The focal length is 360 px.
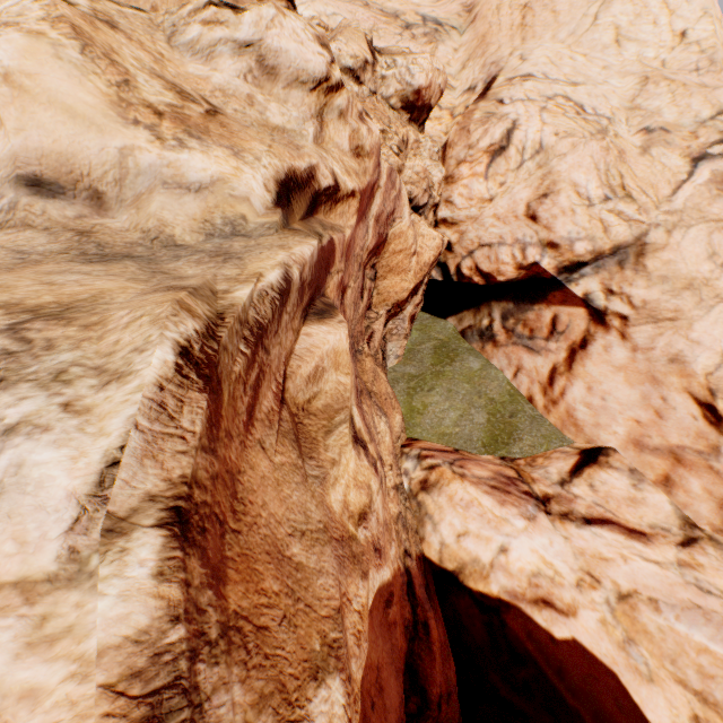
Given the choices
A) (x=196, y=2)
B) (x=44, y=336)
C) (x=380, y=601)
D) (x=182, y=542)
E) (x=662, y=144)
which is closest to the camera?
(x=182, y=542)

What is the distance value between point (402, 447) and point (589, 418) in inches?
249

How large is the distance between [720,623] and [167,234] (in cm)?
1306

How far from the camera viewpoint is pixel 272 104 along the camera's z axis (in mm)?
5738

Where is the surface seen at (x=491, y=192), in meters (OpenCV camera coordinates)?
(4.92, -6.37, 13.64)

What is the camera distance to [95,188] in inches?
157

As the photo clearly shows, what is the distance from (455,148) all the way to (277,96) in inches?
422

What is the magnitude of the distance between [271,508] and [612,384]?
12129 millimetres

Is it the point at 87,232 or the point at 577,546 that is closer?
the point at 87,232

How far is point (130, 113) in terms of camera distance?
3.98 metres

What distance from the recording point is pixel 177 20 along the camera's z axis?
5.41 m

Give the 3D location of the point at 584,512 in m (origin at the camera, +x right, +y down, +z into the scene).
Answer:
(6.27, 4.24, 10.16)

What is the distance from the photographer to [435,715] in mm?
5043

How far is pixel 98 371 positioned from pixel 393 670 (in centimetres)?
486

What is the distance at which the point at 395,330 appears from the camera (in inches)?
588

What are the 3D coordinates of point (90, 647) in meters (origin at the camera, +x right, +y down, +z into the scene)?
(-0.96, 1.02, 1.29)

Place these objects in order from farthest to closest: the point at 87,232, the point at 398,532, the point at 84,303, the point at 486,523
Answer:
the point at 486,523 > the point at 398,532 > the point at 87,232 > the point at 84,303

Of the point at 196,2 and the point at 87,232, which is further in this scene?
the point at 196,2

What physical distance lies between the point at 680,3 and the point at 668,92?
5.77 meters

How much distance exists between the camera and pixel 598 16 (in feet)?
50.6

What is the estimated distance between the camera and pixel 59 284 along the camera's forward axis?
2496 mm

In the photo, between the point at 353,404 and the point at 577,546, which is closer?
the point at 353,404

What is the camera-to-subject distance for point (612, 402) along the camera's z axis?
449 inches
